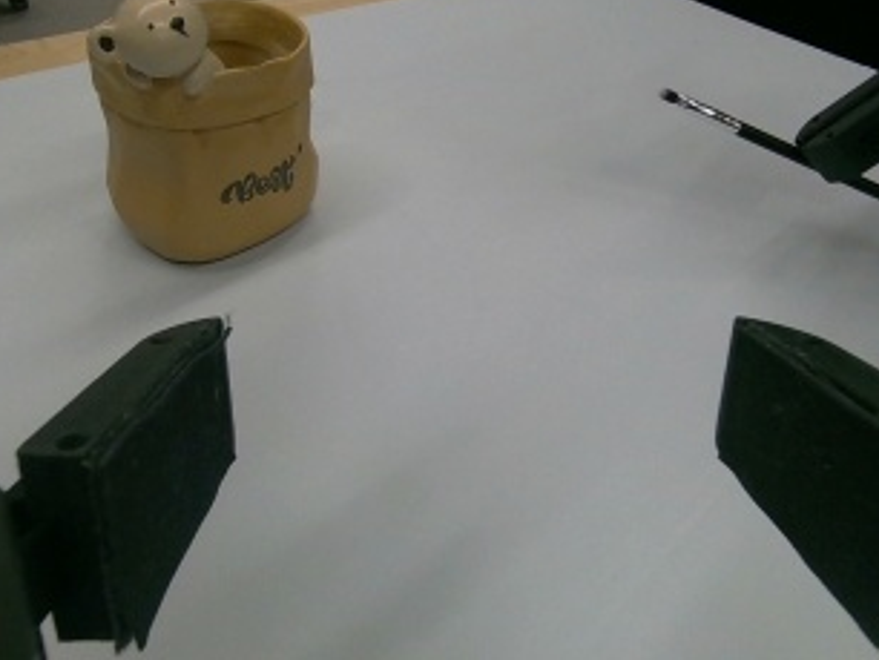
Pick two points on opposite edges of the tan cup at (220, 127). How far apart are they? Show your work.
Real size: about 7.4 cm
Edges: (110, 143), (309, 115)
Apparent size = sqrt((309 - 110)^2 + (143 - 115)^2) = 201 px
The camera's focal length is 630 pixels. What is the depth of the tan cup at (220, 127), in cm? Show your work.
Depth = focal length * real size / apparent size = 630 * 7.4 / 201 = 23.2 cm
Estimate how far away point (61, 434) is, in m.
0.07
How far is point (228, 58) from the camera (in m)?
0.27
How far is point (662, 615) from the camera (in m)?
0.17
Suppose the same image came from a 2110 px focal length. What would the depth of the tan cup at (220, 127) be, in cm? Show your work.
Depth = focal length * real size / apparent size = 2110 * 7.4 / 201 = 77.7 cm
